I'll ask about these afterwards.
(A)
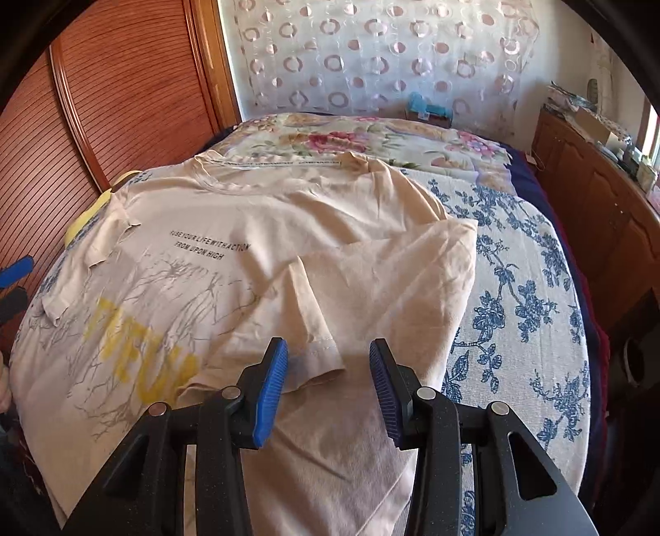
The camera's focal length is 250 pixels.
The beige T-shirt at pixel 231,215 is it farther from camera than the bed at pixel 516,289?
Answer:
yes
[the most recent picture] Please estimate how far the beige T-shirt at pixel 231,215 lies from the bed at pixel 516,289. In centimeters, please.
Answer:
26.2 centimeters
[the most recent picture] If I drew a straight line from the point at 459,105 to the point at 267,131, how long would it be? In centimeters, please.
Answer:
134.4 centimeters
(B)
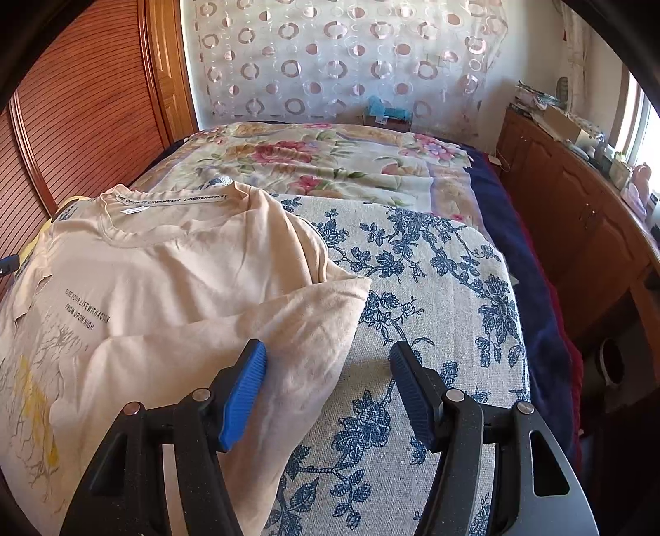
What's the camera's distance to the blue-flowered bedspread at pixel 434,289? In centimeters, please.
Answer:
16.6 centimeters
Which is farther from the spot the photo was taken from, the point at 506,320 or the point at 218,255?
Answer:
the point at 218,255
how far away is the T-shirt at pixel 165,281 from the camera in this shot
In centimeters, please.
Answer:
16.2 centimeters
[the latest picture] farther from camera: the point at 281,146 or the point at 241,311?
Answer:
the point at 281,146
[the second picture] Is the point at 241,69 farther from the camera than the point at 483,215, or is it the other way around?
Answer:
the point at 241,69
